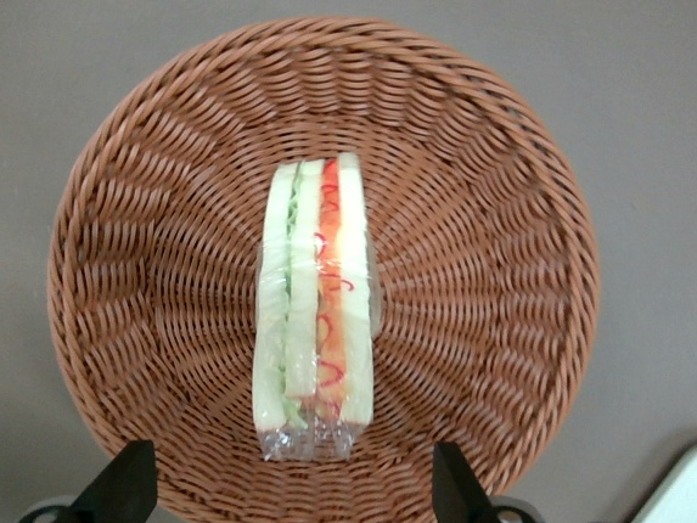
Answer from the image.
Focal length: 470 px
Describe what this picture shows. A plastic-wrapped sandwich with green and orange-red fillings lies in a round brown wicker basket on a grey surface, with two black gripper fingers at the bottom edge.
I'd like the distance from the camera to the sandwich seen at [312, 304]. 20.4cm.
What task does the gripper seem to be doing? Picking or placing a wrapped sandwich
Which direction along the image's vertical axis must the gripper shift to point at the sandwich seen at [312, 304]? Up.
